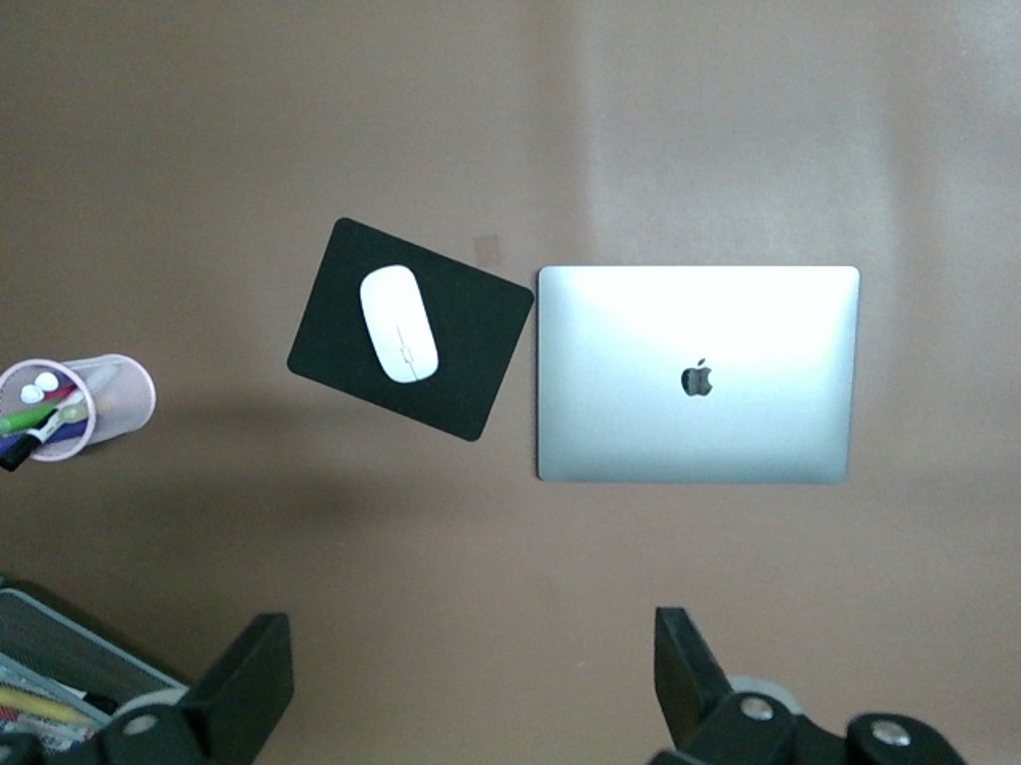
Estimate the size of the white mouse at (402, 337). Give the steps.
Physical size ≈ 11.1 cm
Endpoints: (380, 268), (415, 379)
Apparent size = √((415 - 380)² + (379 - 268)²) = 116 px
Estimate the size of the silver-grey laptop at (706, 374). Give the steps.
Physical size ≈ 30.2 cm
Endpoints: (538, 374), (852, 374)
Apparent size = 852 - 538 = 314 px
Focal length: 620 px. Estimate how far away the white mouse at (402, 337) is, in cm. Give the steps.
Depth = focal length × physical size / apparent size = 620 × 11.1 / 116 = 59.3 cm
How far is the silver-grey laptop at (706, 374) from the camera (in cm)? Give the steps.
Depth = focal length × physical size / apparent size = 620 × 30.2 / 314 = 59.6 cm
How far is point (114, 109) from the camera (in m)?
0.594
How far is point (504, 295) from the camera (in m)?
0.601
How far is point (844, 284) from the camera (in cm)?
58.0
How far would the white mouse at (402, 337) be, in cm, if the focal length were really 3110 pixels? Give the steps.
Depth = focal length × physical size / apparent size = 3110 × 11.1 / 116 = 297.6 cm
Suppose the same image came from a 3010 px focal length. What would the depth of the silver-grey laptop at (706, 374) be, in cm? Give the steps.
Depth = focal length × physical size / apparent size = 3010 × 30.2 / 314 = 289.5 cm
